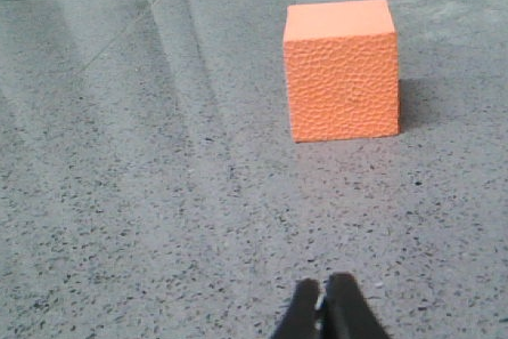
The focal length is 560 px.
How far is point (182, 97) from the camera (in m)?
0.382
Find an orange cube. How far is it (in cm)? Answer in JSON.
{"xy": [341, 45], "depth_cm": 28.7}
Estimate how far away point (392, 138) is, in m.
0.314
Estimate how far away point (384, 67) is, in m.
0.294
